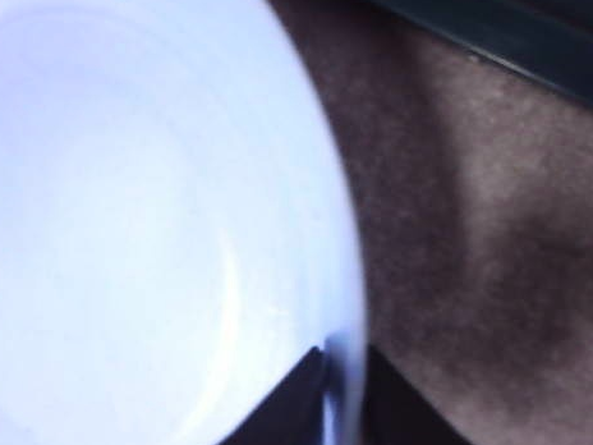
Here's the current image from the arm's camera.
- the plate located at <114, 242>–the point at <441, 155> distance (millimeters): 88
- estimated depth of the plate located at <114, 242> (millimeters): 154
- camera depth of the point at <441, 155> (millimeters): 114
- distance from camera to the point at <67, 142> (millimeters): 155
